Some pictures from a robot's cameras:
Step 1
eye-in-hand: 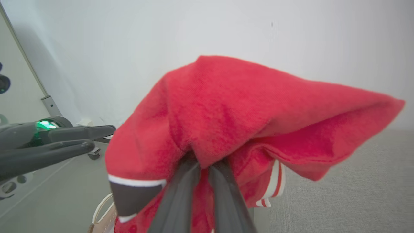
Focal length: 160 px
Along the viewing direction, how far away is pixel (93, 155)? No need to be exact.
Close to 88 cm.
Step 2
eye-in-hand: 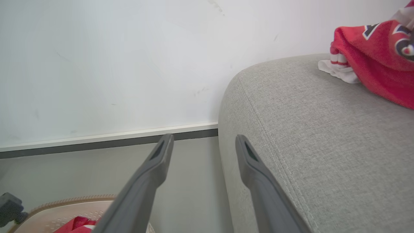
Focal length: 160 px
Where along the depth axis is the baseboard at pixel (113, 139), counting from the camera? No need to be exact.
Close to 60 cm.
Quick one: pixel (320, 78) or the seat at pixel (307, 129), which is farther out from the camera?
I think pixel (320, 78).
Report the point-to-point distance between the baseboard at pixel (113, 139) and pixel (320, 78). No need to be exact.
Roughly 65 cm in a straight line.
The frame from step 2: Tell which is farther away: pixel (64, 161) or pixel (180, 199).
Pixel (64, 161) is more distant.
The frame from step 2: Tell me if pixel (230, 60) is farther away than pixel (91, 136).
no
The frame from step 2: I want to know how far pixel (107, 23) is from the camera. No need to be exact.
About 37 cm.
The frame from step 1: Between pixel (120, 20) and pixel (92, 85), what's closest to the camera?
Pixel (120, 20).
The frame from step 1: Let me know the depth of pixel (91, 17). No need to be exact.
About 61 cm from the camera.
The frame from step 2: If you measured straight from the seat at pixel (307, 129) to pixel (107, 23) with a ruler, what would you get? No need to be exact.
Close to 48 cm.
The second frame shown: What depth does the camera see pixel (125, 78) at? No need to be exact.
Somewhere near 46 cm.
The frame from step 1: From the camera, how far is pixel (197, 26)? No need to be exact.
Pixel (197, 26) sits about 52 cm away.
